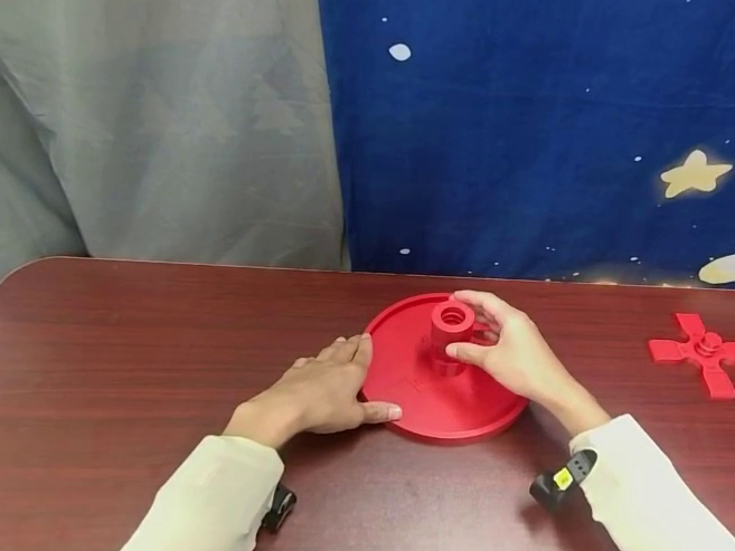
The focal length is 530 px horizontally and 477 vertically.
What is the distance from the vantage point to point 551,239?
24.23 inches

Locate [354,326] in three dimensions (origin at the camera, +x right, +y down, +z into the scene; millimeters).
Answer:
(-12, 63, 624)

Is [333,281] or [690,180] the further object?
[333,281]

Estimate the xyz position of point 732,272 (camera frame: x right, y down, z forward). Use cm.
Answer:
(48.6, 0.0, 63.4)

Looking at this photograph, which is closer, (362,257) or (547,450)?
(547,450)

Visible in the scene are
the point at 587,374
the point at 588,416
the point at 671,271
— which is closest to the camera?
the point at 588,416

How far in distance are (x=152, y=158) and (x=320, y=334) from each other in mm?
270

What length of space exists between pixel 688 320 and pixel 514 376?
0.316 metres

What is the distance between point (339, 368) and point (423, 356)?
0.115 metres

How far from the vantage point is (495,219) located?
1.962 ft

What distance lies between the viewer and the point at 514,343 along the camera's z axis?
46.0 cm

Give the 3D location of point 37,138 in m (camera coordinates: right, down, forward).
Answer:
(-0.372, -0.179, 0.685)

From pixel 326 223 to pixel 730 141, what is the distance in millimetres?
454

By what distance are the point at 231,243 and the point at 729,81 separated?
1.892ft

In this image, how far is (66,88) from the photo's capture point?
21.31 inches

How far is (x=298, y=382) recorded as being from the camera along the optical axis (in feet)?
1.606

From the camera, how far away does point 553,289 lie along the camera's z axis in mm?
669

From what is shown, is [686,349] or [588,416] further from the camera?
[686,349]

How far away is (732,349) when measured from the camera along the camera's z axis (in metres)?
0.572

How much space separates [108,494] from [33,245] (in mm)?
372

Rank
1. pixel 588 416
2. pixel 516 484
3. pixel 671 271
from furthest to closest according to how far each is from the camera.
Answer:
pixel 671 271 > pixel 516 484 > pixel 588 416

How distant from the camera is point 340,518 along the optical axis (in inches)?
19.25

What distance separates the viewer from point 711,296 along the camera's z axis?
66.0cm
